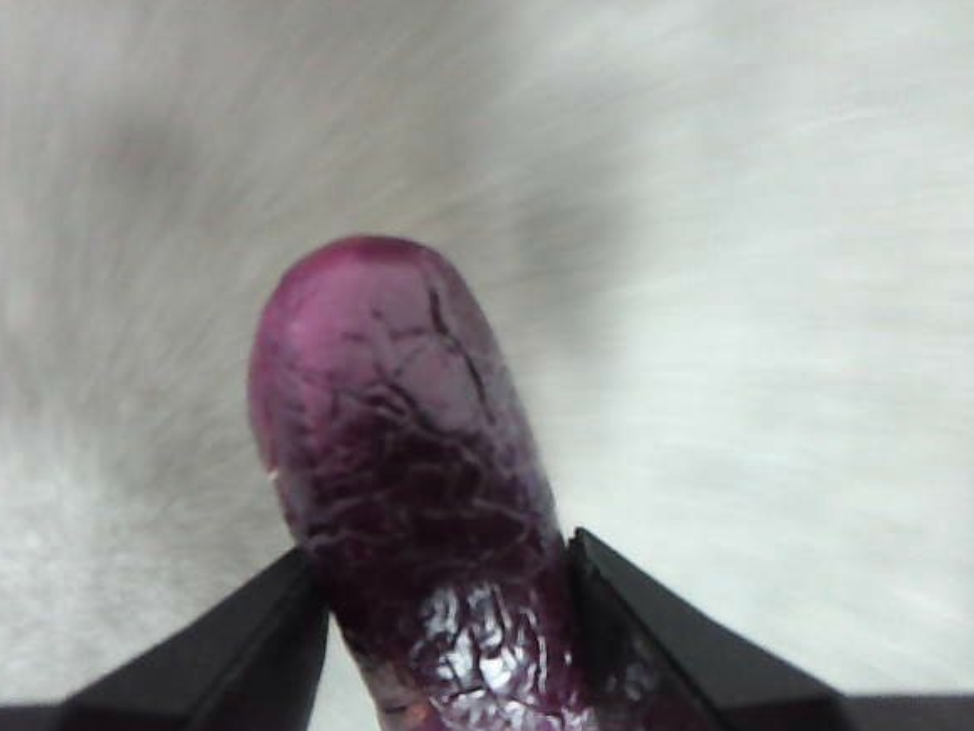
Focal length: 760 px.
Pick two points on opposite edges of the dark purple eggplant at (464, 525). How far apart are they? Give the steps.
Actual size ≈ 3.6 cm
Opposite edges: (319, 582), (550, 492)
Size in pixels = √((550 - 319)² + (582 - 492)²) = 248 px
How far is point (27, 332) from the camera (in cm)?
15.0
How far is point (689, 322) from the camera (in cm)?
19.1
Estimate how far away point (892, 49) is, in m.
0.19
